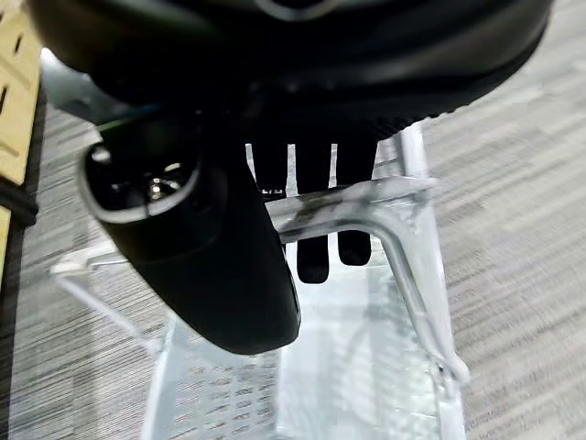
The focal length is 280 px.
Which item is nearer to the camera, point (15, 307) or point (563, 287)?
point (563, 287)

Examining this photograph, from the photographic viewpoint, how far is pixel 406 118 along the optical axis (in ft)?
0.205

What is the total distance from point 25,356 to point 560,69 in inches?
67.17

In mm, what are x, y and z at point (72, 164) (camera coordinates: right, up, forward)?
(-887, 259, 1121)

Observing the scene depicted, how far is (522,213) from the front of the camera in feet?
2.039

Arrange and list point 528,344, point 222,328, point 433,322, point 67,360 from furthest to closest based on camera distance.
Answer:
point 67,360 → point 528,344 → point 433,322 → point 222,328

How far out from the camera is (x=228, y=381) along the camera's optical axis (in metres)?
0.322

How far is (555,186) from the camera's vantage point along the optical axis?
0.633 m

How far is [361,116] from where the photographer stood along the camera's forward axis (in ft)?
0.197

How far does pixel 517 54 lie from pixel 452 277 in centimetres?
62.9

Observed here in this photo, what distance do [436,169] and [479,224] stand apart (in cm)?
18.3

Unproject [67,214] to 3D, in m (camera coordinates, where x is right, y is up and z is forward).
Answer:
(-0.788, 0.051, 0.972)

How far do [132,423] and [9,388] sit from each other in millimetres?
358

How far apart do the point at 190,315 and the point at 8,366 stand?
973mm

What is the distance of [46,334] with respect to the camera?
29.14 inches

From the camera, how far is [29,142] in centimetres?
113.2

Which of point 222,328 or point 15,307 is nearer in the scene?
point 222,328

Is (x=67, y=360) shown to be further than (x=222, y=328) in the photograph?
Yes

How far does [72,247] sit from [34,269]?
133 mm

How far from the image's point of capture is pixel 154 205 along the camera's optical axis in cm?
5.3

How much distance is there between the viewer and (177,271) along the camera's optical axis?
61 mm

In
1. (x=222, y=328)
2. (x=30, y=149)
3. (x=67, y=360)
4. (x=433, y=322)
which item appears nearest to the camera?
(x=222, y=328)

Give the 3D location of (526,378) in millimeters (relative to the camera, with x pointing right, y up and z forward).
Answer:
(416, -265, 483)
